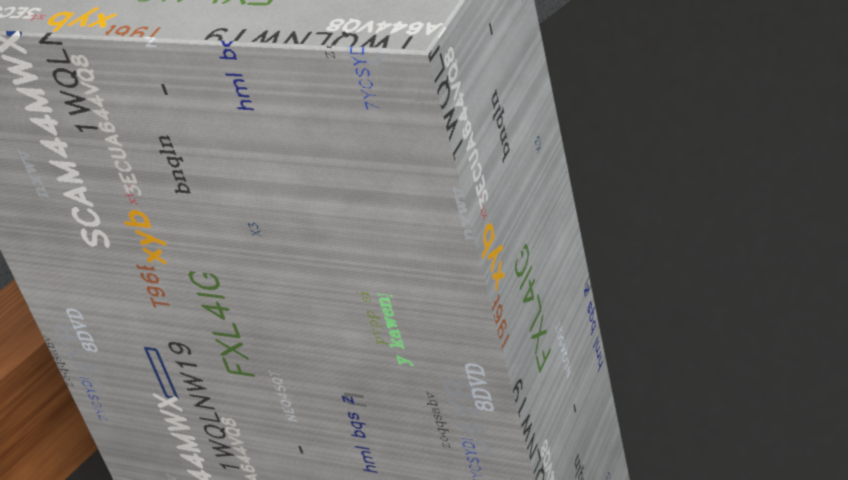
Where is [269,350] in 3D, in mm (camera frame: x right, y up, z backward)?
(-43, -31, -443)

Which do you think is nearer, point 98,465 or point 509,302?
point 509,302

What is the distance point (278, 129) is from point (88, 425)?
0.165m

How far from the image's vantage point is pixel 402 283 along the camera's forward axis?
402 millimetres

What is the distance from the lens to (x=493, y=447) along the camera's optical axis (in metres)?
0.432

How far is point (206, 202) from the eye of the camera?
1.351 feet

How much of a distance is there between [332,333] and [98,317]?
3.14 inches

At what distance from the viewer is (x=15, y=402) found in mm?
557

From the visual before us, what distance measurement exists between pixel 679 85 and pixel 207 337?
313 mm

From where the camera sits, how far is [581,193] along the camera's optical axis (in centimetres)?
65.1

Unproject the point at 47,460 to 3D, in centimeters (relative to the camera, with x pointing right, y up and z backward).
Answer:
(-13.5, -7.9, -57.6)

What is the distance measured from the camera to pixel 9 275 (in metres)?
1.933

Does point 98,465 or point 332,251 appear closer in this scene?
point 332,251

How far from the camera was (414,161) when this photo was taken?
0.373 m

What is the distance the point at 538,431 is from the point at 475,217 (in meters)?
0.079

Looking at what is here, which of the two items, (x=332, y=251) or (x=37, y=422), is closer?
(x=332, y=251)

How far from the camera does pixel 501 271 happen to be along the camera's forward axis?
39.9cm

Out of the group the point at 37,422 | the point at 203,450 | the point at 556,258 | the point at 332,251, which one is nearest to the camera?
the point at 332,251

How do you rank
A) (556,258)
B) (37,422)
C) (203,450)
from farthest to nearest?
(37,422)
(203,450)
(556,258)

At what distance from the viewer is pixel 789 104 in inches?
26.26

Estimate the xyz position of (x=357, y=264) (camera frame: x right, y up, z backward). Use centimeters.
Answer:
(-1.7, -0.6, -40.4)

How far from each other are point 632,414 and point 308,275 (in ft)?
0.577

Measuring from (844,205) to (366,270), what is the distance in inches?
10.65
